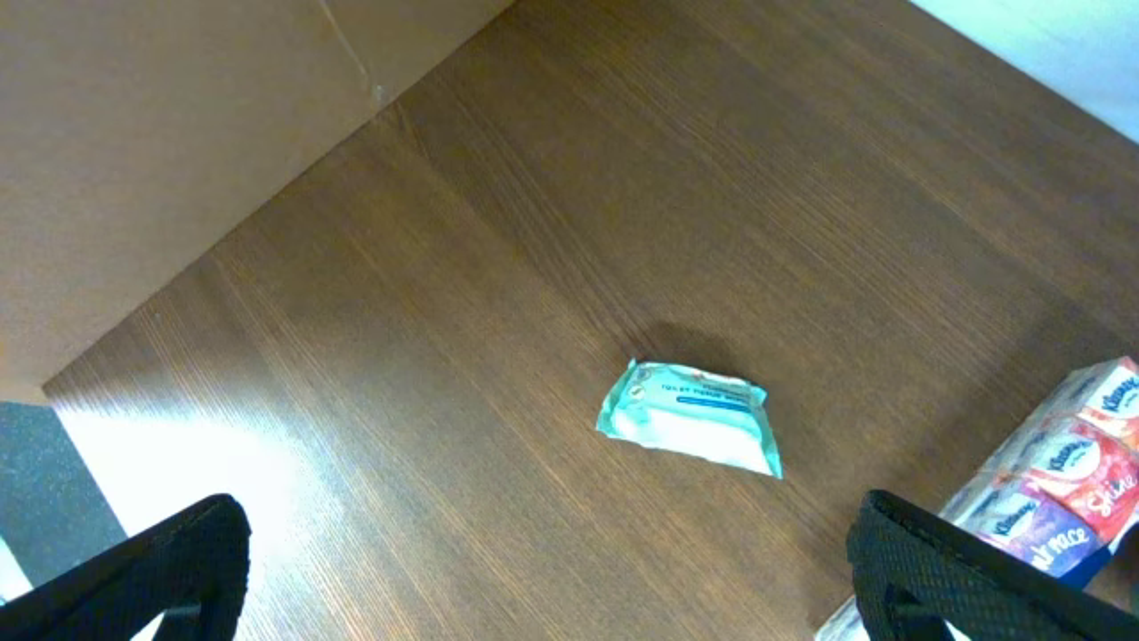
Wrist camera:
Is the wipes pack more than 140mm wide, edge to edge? no
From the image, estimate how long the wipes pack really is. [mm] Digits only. 113
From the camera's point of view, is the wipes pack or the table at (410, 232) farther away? table
